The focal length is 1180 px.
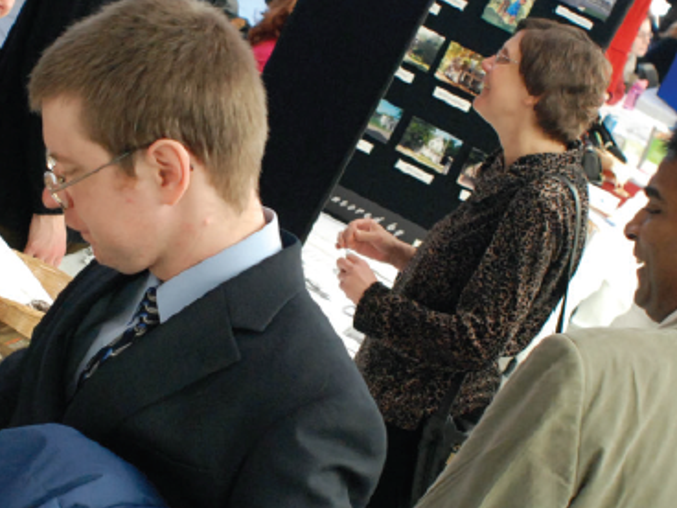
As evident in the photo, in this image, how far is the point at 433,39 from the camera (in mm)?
4379

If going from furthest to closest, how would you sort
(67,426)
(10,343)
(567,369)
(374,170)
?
1. (374,170)
2. (10,343)
3. (567,369)
4. (67,426)

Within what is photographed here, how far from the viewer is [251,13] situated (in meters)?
9.06

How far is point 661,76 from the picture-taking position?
31.5 ft

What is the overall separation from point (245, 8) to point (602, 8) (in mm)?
5028

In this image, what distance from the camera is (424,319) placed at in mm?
2418

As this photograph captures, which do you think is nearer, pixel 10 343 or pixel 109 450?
pixel 109 450

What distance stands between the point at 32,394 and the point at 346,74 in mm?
2102

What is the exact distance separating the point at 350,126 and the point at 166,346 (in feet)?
7.18

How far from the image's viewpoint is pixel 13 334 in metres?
2.37

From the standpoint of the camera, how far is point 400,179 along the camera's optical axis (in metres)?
4.60

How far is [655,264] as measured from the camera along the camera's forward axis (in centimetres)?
175

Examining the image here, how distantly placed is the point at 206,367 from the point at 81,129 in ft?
0.83

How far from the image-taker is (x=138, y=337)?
110 centimetres

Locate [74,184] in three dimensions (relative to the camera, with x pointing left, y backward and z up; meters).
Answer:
(0.25, -1.10, 0.07)

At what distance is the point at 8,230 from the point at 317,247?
135cm

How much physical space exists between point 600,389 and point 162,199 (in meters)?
0.66

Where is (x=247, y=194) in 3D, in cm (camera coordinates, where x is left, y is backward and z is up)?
(9, -111, 6)

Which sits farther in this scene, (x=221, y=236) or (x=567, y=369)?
(x=567, y=369)

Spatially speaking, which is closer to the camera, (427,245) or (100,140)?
(100,140)

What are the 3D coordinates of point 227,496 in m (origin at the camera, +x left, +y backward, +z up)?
(0.10, -1.01, -0.21)

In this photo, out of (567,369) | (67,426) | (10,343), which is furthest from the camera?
(10,343)

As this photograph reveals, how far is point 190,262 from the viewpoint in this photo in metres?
1.11
